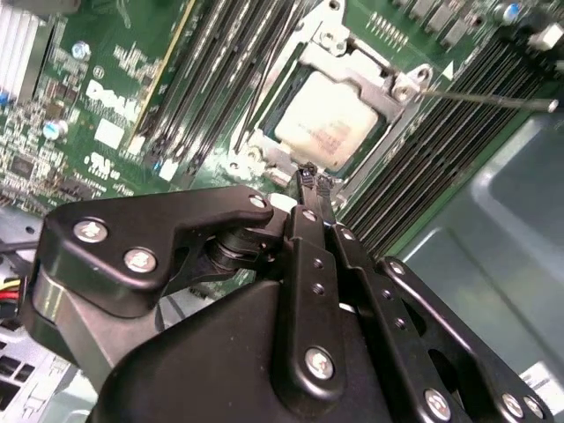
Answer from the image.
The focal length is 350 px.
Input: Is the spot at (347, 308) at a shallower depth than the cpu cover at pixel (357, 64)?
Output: Yes
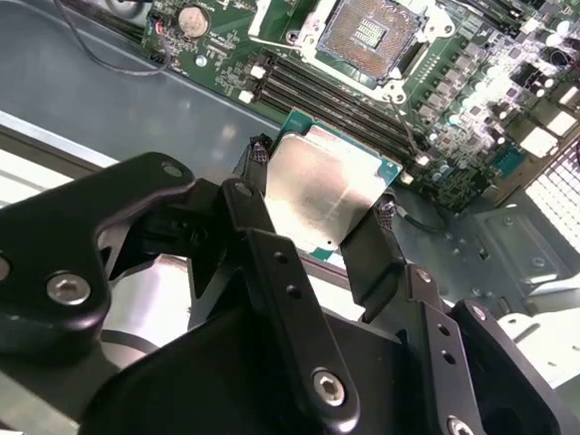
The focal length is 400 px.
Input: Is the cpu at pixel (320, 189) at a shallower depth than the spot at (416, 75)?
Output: Yes
